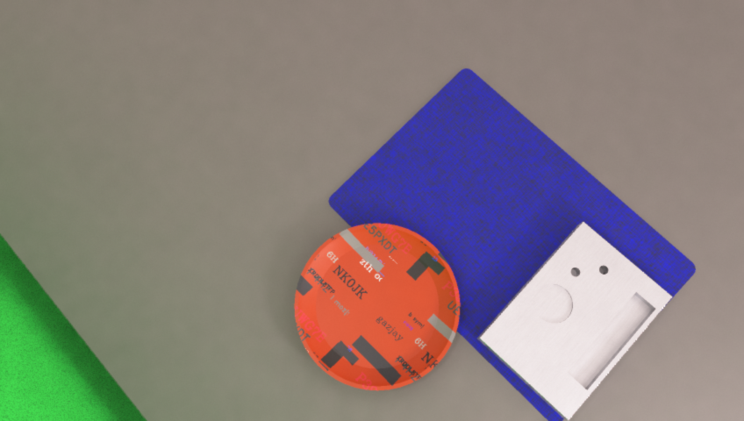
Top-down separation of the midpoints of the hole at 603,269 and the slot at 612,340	84 millimetres
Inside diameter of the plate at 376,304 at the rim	194 millimetres
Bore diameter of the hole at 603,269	11 millimetres
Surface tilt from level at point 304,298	36 deg
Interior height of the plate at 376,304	14 millimetres
